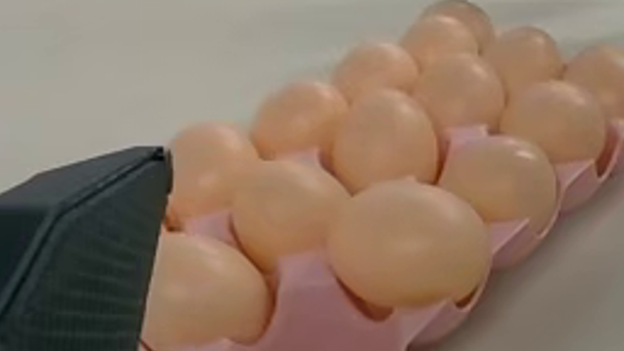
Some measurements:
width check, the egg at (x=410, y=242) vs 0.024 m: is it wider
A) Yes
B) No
A)
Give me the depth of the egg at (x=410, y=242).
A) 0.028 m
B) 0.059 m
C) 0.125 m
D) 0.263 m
D)
